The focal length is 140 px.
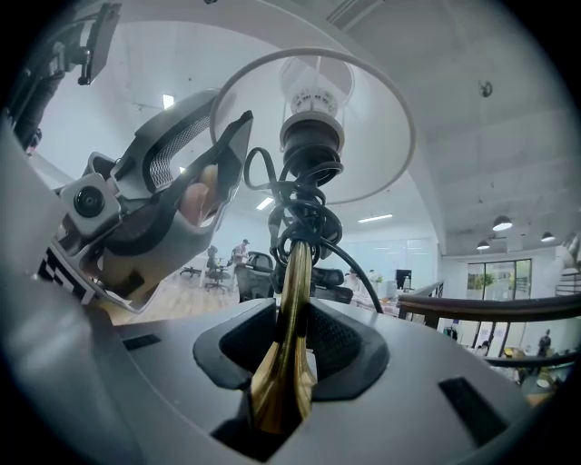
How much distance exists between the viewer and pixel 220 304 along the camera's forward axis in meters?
2.40

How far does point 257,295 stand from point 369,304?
3.978ft

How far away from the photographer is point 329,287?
1073 mm

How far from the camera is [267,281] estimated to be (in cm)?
116.7

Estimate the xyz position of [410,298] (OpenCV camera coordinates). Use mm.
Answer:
(549, 304, 478)

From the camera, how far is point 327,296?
109.9 cm

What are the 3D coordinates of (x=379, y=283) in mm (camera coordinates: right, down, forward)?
(1037, 604, 1396)

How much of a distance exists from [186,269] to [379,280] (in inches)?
213.05

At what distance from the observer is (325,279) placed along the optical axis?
3.460 feet

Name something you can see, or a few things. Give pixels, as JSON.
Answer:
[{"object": "bulb holder", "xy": [310, 137]}]

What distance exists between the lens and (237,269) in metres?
1.33

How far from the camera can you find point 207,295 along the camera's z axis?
2682 millimetres

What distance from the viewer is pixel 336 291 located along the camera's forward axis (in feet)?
3.48
